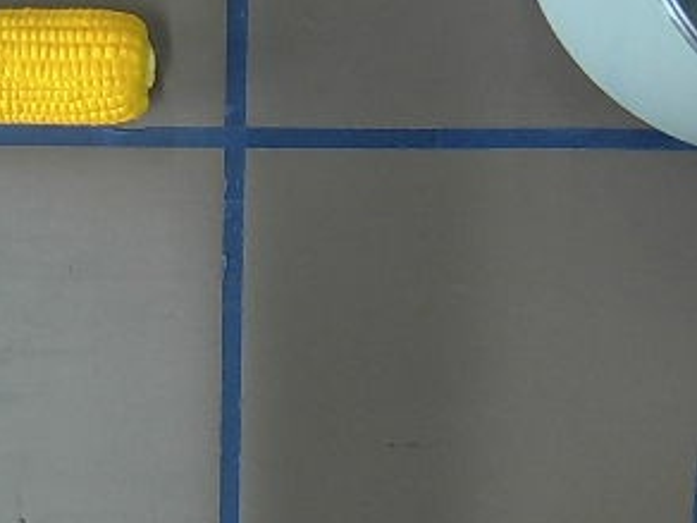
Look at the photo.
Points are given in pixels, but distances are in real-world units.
pixel x=99, y=84 → pixel x=41, y=220 length ... 8 cm
real distance pixel x=657, y=371 to pixel x=170, y=452 ... 24 cm
estimated 3D distance, pixel x=99, y=175 to pixel x=77, y=426 ... 12 cm
